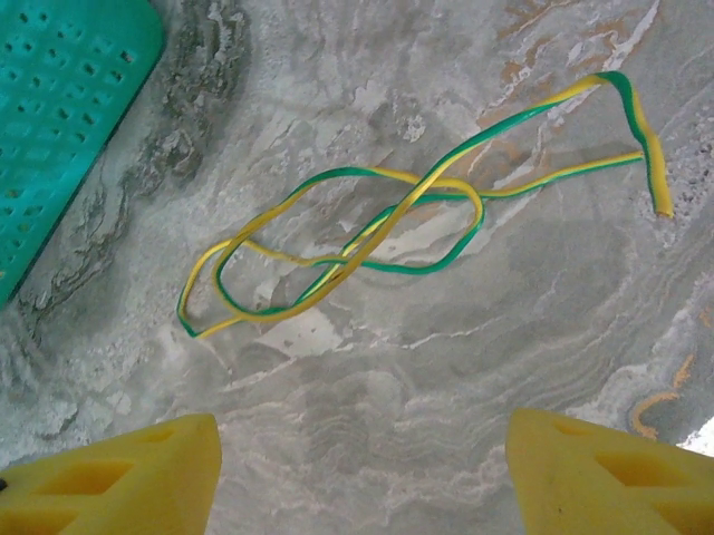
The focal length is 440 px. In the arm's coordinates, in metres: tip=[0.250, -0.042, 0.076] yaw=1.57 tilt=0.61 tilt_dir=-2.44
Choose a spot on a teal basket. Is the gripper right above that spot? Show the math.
Teal basket: at (78, 58)
Going straight down, the gripper lands at: (438, 371)
Gap right in the image ~ -0.119 m
Gap up in the image ~ 0.116 m
Image right, in the arm's axes = (cos(yaw), sin(yaw)) = (cos(1.57), sin(1.57)) = (0.001, 1.000)
Image up, in the arm's axes = (-sin(yaw), cos(yaw)) = (-1.000, 0.001)
Move = gap right * image right + gap up * image up = -0.119 * (0.001, 1.000) + 0.116 * (-1.000, 0.001) = (-0.116, -0.119) m
Goal = tip + move = (0.250, -0.042) + (-0.116, -0.119) = (0.134, -0.161) m
Length of the move = sqrt((-0.116)**2 + (-0.119)**2) = 0.166 m
Lined up (within 0.02 m)? 0.166 >= 0.02, so no
